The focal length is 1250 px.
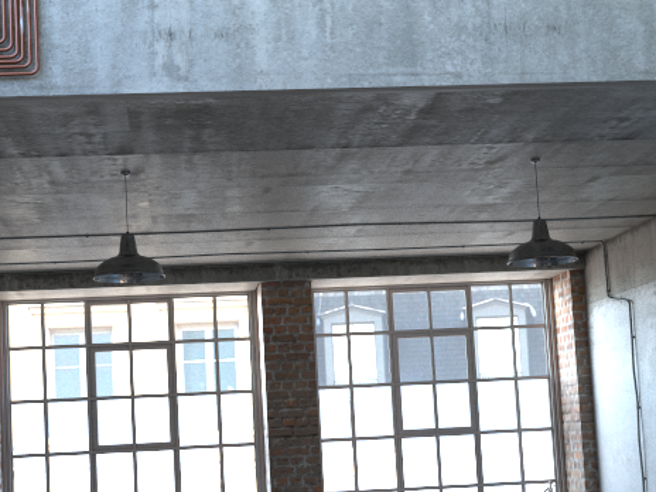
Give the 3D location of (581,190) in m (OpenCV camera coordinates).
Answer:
(2.09, -0.46, 10.46)

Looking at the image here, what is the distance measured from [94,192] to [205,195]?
2.89 ft

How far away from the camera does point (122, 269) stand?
8.47 m

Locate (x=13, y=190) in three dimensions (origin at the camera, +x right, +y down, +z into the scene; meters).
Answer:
(-2.31, -0.41, 9.19)

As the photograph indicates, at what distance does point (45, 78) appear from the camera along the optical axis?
5220 millimetres

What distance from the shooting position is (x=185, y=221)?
35.5ft

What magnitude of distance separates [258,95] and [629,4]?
1672 millimetres

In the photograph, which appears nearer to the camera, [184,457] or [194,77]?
[194,77]

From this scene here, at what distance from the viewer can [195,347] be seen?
1419 centimetres

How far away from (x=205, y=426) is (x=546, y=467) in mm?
3958

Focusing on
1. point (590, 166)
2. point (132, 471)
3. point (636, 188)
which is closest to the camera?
point (590, 166)

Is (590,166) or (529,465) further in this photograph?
(529,465)

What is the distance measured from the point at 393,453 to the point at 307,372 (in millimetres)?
1584

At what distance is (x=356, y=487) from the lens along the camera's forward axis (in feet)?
46.3

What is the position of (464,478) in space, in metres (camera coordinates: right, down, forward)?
(1.57, 2.67, 14.31)

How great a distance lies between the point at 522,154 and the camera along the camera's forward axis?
901cm

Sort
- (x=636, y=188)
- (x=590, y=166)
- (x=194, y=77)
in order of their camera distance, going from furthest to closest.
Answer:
1. (x=636, y=188)
2. (x=590, y=166)
3. (x=194, y=77)

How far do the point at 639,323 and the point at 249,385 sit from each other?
4.43 meters

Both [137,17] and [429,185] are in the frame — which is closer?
[137,17]

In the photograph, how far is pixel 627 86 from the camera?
221 inches

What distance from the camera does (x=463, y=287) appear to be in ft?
48.0

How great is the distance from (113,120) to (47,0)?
0.64 m

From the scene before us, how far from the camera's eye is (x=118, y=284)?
1334cm
